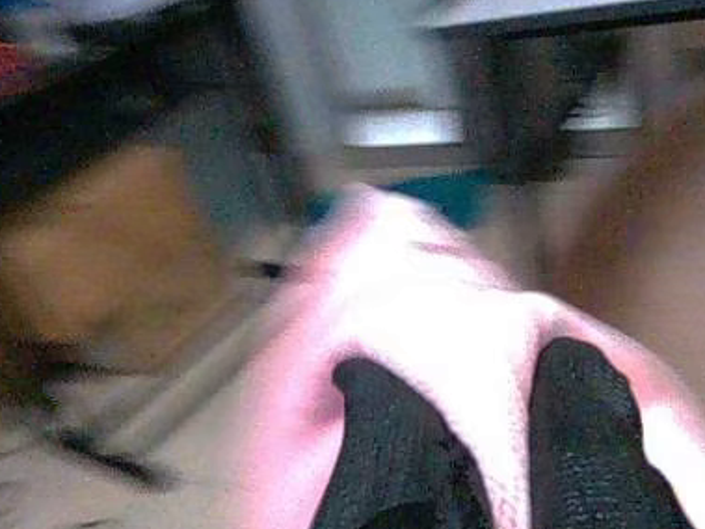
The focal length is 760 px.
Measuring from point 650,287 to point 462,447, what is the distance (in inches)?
17.19

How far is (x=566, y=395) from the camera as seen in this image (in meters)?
0.073

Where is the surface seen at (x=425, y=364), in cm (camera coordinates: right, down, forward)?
(0.8, 1.0, 7.8)

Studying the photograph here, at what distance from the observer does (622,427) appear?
7.1cm

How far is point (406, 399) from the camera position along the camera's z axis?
0.242ft

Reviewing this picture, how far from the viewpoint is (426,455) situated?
66mm

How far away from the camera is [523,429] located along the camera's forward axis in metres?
0.070

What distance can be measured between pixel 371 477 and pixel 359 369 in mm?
19

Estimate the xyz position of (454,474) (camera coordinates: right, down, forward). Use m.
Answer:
(0.009, 0.018, 0.065)

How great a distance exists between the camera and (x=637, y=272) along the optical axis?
1.551 feet

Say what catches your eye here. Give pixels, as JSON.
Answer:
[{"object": "pink fabric", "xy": [421, 304]}]

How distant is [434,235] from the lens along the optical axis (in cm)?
15.7

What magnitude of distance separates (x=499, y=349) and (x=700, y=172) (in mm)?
477

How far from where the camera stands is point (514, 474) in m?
0.067
